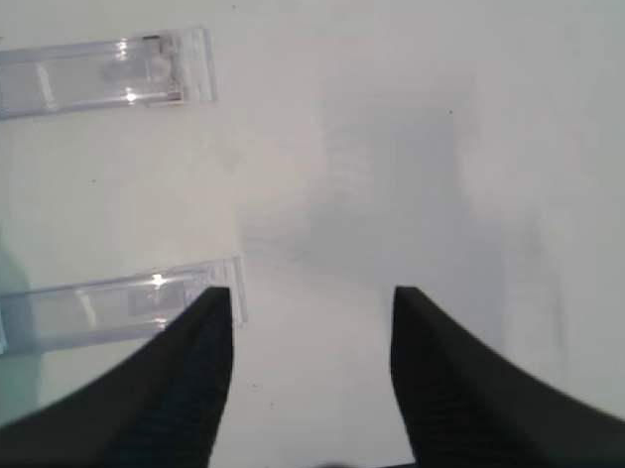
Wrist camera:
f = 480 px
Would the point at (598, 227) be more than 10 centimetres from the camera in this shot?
yes
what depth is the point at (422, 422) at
roughly 9.9 centimetres
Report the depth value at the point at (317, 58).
roughly 26.0 centimetres
